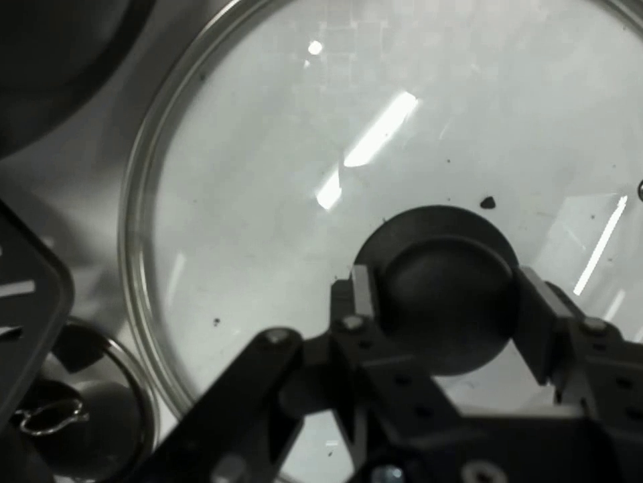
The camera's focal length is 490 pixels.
Input: Given point 79,168 and the round blk knob at pixel 449,296, return the one closer to the camera.
Output: round blk knob at pixel 449,296
Input: Not the pixel distance, the real one: how far is point 292,95 from the round blk knob at pixel 449,296 in m?
Output: 0.106
Input: Report the depth value at point 152,102. (in m)
Output: 0.205
Input: Report the depth value at point 292,95. (in m)
Output: 0.198
Input: how far away is point 67,231 from the camera in this shot
(in m)
Output: 0.225
Input: Let me check the distance from point 67,231 to point 152,102. (in m)
Output: 0.071
Input: Distance between point 225,131 and point 583,47 please
(in m)
Output: 0.140
Input: What's the depth to point 583,47 in m?
Output: 0.174
